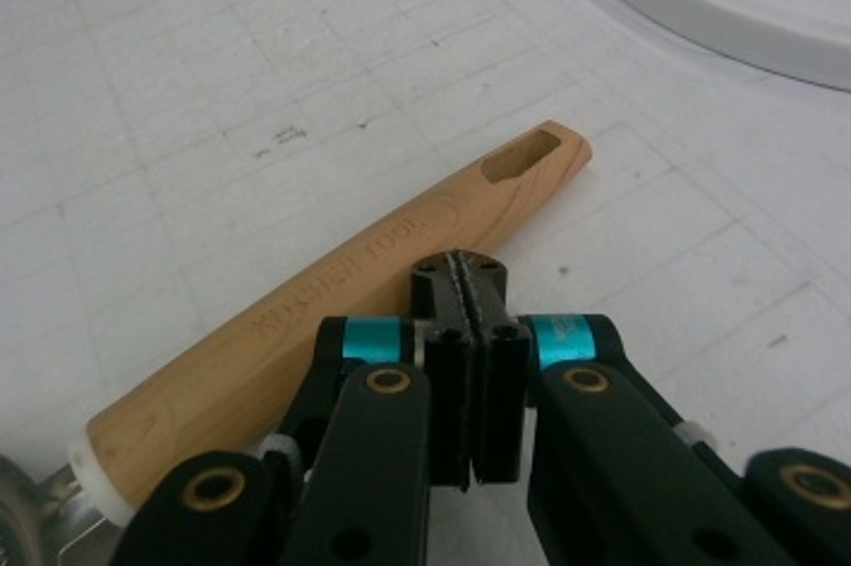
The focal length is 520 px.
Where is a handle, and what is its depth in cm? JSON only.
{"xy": [372, 272], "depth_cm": 9.1}
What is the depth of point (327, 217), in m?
0.129
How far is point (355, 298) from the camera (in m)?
0.090
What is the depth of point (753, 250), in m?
0.115
